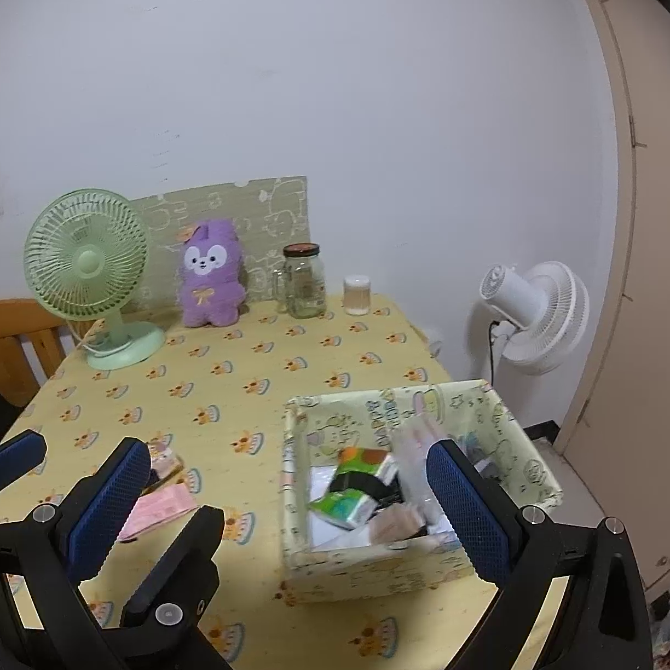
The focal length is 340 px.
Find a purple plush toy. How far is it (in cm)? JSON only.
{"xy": [212, 294], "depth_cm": 64.2}
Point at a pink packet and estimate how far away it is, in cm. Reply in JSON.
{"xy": [167, 504], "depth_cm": 29.6}
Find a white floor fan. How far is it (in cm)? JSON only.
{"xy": [541, 308], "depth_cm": 60.0}
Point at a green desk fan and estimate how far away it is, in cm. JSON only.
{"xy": [85, 254], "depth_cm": 42.1}
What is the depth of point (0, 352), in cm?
74.7
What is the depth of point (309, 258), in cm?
62.1
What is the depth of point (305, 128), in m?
0.598
